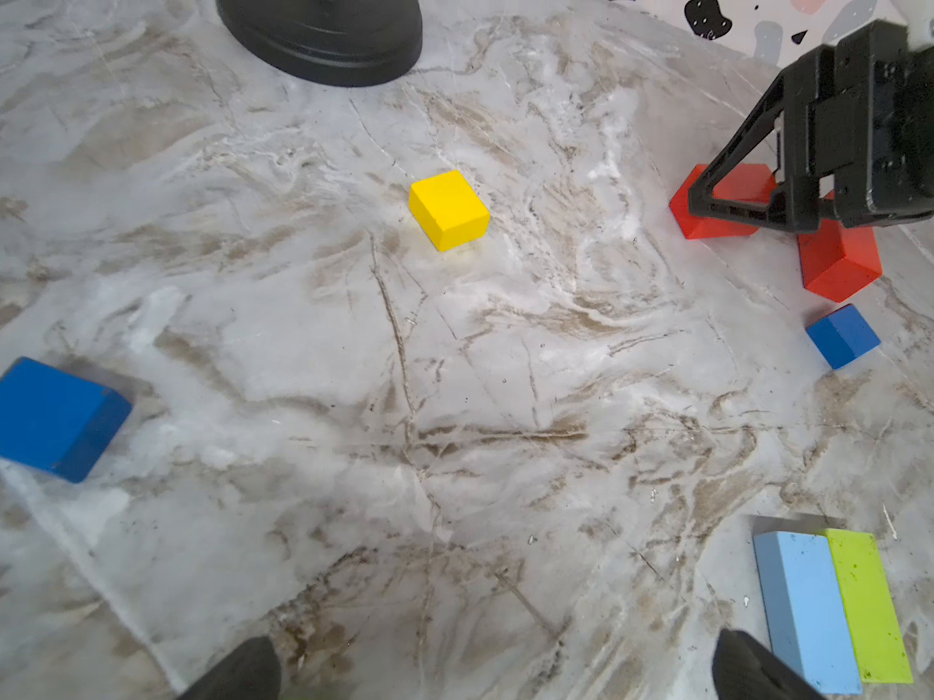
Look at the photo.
Which horizontal direction in the frame leads the green block at <854, 546> to the blue cube at <46, 420>?
A. left
B. right

A

Camera-relative depth: does the blue cube at <46, 420> move closer or farther to get to the green block at <854, 546>?
A. closer
B. farther

B

